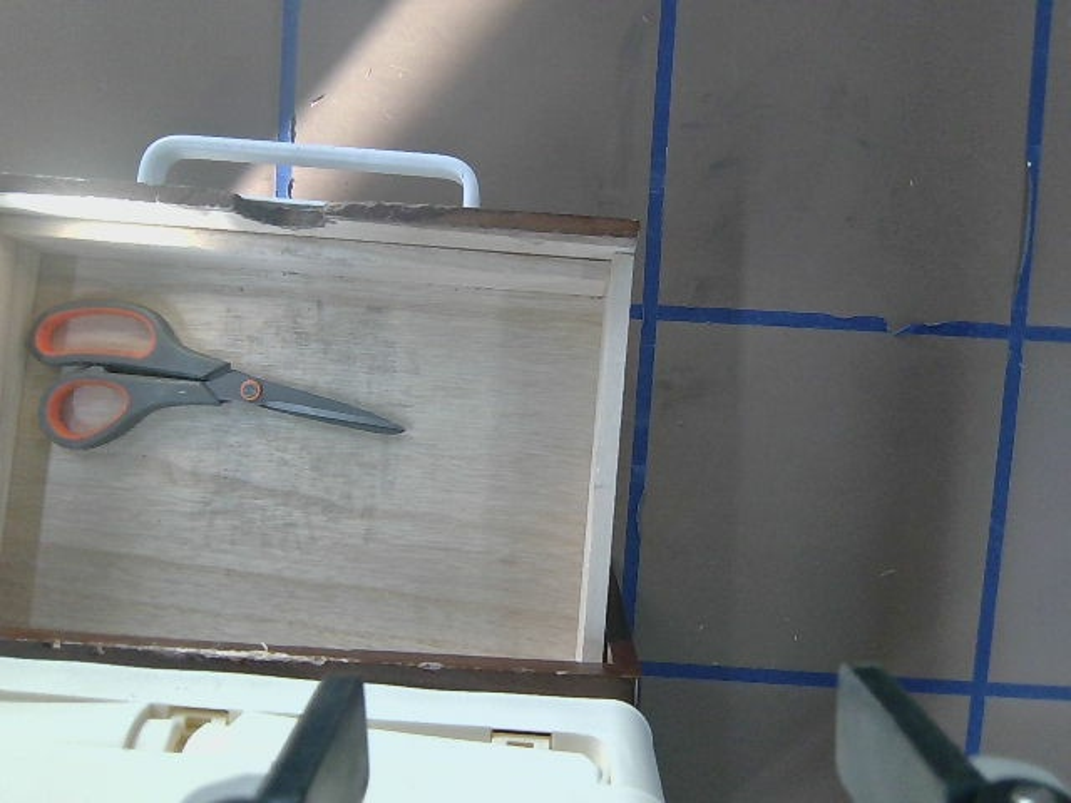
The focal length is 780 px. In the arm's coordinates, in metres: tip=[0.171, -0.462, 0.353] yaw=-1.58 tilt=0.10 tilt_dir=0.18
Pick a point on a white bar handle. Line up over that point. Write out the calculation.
White bar handle: at (164, 151)
Where the gripper would land: (576, 515)
Error right in the image: about -0.193 m
Error up in the image: about 0.181 m
Image right, in the arm's axes = (cos(yaw), sin(yaw)) = (cos(-1.58), sin(-1.58)) = (-0.009, -1.000)
Image up, in the arm's axes = (-sin(yaw), cos(yaw)) = (1.000, -0.009)
Move = error right * image right + error up * image up = -0.193 * (-0.009, -1.000) + 0.181 * (1.000, -0.009) = (0.183, 0.191) m
Goal = tip + move = (0.171, -0.462) + (0.183, 0.191) = (0.354, -0.271) m
Length of the move = sqrt(0.183^2 + 0.191^2) = 0.265 m
Lined up before moving (within 0.02 m)? 0.265 >= 0.02, so no
